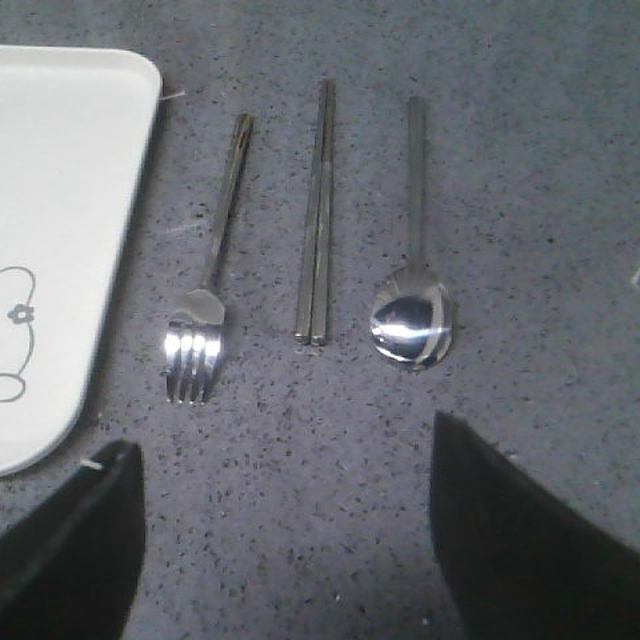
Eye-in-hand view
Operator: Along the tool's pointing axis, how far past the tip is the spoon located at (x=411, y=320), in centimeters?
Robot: Something like 17.7 cm.
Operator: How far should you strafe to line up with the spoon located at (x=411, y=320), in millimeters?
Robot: About 55 mm right.
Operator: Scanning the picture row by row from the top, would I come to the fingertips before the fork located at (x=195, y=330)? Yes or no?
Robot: No.
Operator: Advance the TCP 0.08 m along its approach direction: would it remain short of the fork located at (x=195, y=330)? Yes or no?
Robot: Yes.
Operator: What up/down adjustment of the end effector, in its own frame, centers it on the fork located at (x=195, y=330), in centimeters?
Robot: Move the gripper 4.2 cm down.
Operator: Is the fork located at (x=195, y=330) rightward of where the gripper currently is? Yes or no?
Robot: No.
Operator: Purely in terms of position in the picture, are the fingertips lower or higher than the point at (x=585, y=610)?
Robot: The fingertips are higher in the picture.
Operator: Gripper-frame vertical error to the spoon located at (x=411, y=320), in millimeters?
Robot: It's 40 mm down in the gripper's frame.
